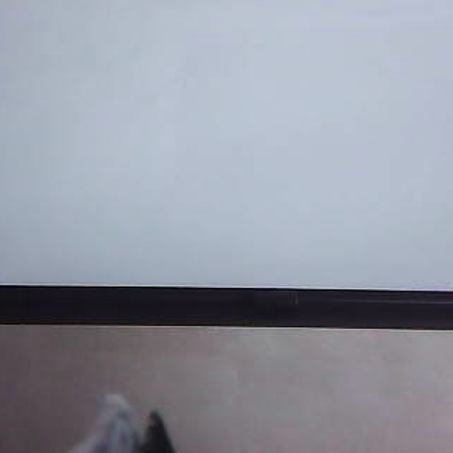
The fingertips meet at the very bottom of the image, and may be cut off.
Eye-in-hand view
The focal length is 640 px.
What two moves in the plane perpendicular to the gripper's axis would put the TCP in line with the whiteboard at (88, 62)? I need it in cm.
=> Left by 6.2 centimeters; down by 5.0 centimeters.
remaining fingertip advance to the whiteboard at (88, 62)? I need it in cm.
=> 32.0 centimeters.
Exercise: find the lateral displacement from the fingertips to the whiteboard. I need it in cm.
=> Left by 6.2 centimeters.
